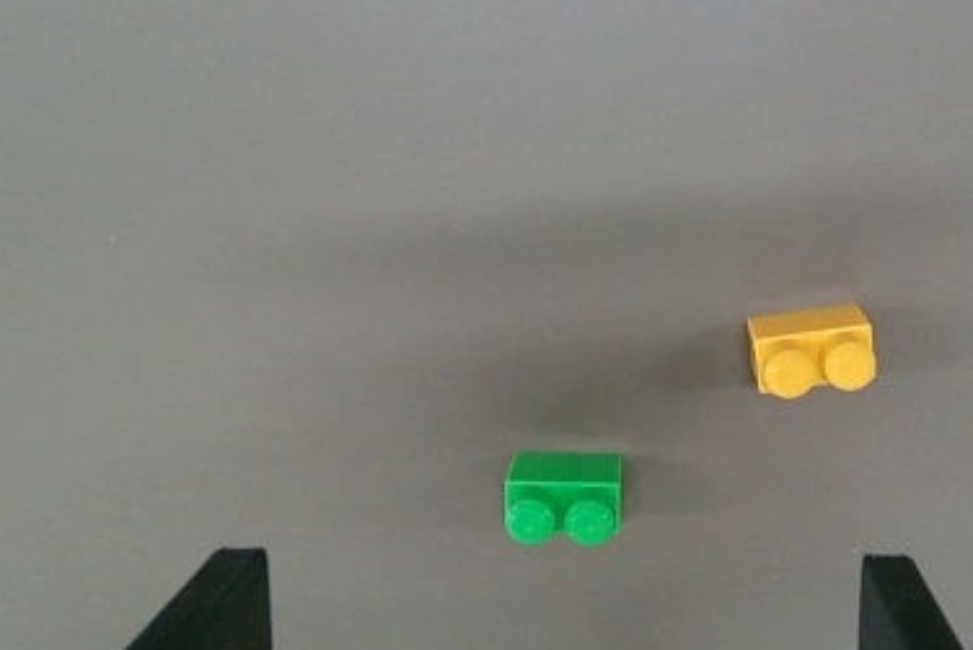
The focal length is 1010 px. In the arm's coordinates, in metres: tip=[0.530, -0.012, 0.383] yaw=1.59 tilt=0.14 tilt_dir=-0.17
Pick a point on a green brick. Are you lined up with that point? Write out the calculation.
Green brick: pixel (565, 498)
Where the gripper would land: (631, 154)
Error right in the image ≈ -0.037 m
Error up in the image ≈ -0.181 m
Image right, in the arm's axes = (cos(yaw), sin(yaw)) = (cos(1.59), sin(1.59)) = (-0.019, 1.000)
Image up, in the arm's axes = (-sin(yaw), cos(yaw)) = (-1.000, -0.019)
Move = error right × image right + error up × image up = -0.037 × (-0.019, 1.000) + (-0.181) × (-1.000, -0.019) = (0.182, -0.034) m
New position = tip + move = (0.530, -0.012) + (0.182, -0.034) = (0.712, -0.046) m
Distance to move = √(0.182² + (-0.034)²) = 0.185 m
Lined up (within 0.02 m)? 0.185 ≥ 0.02, so no
